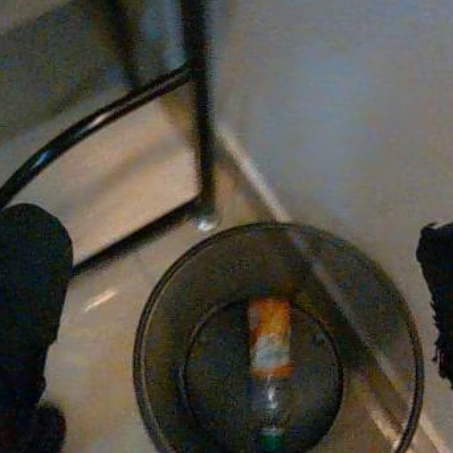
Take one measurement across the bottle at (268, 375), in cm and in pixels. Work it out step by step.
True size ≈ 4.9 cm
Edge pixels: (251, 376), (291, 375)
Apparent size = √((291 − 251)² + (376 − 375)²) = 40 px
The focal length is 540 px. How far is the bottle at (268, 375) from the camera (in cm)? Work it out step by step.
Distance from the camera = focal length × true size ÷ apparent size = 540 × 4.9 ÷ 40 = 66.2 cm
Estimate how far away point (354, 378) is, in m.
0.64
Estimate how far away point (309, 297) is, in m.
0.67
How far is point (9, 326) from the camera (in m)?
0.07
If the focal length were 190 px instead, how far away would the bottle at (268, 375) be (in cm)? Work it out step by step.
Distance from the camera = focal length × true size ÷ apparent size = 190 × 4.9 ÷ 40 = 23.3 cm
